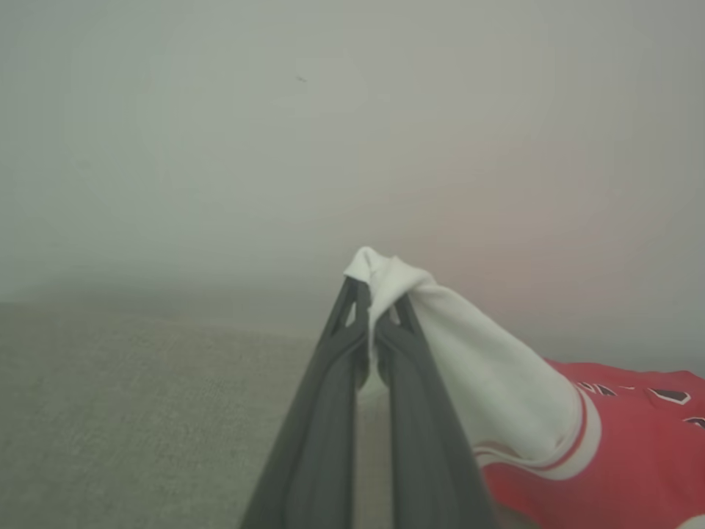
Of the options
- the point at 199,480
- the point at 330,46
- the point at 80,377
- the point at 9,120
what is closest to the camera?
the point at 199,480

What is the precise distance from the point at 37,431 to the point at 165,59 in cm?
30.4

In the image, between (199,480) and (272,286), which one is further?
(272,286)

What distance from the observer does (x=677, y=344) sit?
44.5 centimetres

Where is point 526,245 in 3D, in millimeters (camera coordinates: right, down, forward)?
(194, -21, 386)

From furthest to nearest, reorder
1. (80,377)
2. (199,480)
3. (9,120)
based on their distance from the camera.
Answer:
(9,120) > (80,377) > (199,480)

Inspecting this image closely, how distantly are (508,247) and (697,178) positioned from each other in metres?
0.20

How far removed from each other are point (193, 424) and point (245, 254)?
0.784 feet

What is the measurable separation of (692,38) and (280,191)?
15.87 inches

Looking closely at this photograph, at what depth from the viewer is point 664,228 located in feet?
1.17

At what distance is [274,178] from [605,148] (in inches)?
13.06

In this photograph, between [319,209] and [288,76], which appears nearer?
[288,76]

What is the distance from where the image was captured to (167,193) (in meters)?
0.41

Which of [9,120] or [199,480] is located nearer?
[199,480]

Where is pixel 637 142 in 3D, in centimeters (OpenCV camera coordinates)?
(27.4, -11.7, 31.2)

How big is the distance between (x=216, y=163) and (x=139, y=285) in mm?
213

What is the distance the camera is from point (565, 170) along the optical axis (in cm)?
33.5

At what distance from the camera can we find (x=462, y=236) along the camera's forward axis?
38.9 cm

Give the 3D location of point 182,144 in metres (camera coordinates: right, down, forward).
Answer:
(-0.171, -0.122, 0.374)

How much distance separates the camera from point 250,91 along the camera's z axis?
1.101 feet

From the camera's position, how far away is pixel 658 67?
27.7 cm

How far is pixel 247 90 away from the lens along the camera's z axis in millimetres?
335

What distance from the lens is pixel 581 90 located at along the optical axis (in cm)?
29.5
